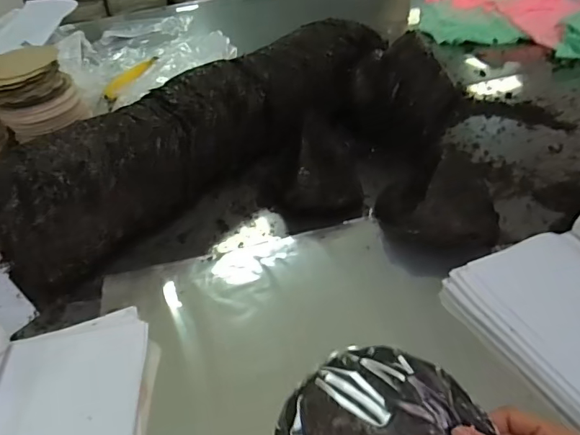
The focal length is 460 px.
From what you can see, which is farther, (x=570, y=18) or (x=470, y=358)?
(x=570, y=18)

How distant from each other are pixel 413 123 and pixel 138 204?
481 millimetres

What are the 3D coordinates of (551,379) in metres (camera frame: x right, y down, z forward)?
(0.264, 0.165, 0.520)

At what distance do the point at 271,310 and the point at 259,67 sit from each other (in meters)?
0.43

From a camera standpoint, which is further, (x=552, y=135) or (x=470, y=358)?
(x=552, y=135)

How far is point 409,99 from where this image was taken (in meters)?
0.80

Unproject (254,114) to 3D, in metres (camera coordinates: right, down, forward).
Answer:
(-0.063, -0.180, 0.780)

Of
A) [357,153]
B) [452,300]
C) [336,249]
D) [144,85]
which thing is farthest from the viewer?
[144,85]

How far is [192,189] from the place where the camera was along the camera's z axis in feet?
2.38

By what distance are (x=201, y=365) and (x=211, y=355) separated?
1.7 cm

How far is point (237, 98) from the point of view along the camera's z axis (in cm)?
74.2

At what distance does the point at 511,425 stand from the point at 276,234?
1.293 ft

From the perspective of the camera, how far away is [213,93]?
2.423ft

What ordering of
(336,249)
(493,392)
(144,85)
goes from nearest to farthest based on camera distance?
(493,392) → (336,249) → (144,85)

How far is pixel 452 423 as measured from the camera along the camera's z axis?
1.325ft

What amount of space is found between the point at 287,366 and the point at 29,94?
0.63 m

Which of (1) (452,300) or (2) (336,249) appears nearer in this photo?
(1) (452,300)

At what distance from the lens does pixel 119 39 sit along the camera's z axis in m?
1.34

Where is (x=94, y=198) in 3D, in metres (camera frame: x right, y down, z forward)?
(-0.270, -0.026, 0.596)

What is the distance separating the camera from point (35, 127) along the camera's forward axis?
80.9 centimetres

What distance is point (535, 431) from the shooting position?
1.266 ft

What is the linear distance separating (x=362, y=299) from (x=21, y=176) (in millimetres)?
467

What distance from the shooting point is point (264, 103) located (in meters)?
0.79
